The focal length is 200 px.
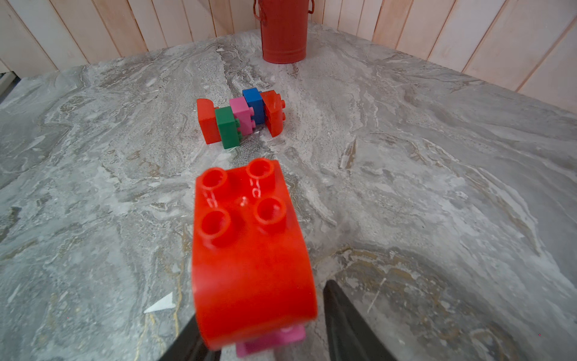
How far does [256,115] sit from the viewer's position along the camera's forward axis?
0.827 feet

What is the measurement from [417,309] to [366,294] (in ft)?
0.100

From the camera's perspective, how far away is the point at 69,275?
0.151 m

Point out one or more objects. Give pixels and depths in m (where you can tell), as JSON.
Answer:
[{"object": "red pencil cup", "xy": [284, 31], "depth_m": 0.362}, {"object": "curved red brick", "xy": [249, 244]}, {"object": "pink brick", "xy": [274, 339]}]

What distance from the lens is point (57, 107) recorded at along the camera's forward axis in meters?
0.325

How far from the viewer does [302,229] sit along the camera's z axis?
0.546 ft

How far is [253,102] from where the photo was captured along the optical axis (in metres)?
0.242

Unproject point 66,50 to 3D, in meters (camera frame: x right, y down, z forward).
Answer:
(-0.464, -0.262, 0.442)

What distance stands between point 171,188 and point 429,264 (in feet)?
0.748

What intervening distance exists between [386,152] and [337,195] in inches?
3.27

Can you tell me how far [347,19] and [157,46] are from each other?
0.488 m

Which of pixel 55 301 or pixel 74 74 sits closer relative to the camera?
pixel 55 301

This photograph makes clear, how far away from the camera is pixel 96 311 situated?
0.444 feet

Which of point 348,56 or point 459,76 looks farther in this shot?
point 348,56

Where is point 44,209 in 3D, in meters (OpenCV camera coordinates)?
(-0.223, 0.028, 0.192)

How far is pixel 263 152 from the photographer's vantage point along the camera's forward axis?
230mm

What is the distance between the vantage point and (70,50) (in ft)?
1.459

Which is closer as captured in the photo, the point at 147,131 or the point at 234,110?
the point at 234,110
